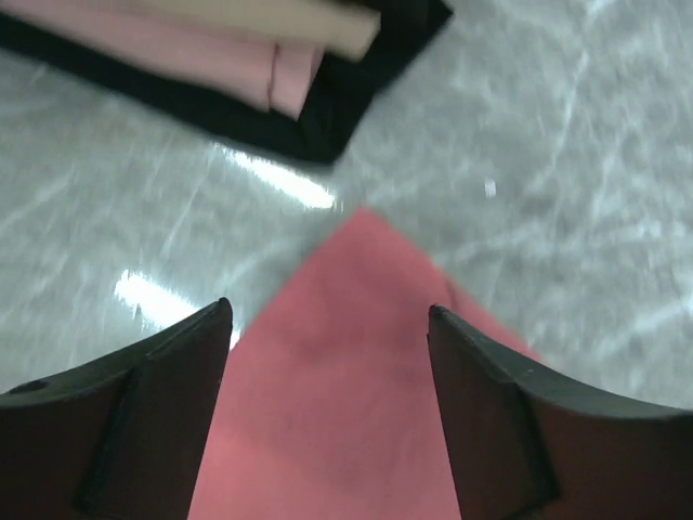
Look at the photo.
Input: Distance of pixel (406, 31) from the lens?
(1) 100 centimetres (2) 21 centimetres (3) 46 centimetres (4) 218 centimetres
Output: 2
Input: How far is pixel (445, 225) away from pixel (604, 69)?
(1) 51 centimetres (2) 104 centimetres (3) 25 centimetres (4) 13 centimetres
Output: 4
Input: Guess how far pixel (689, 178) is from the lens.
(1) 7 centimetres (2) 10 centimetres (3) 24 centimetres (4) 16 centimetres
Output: 3
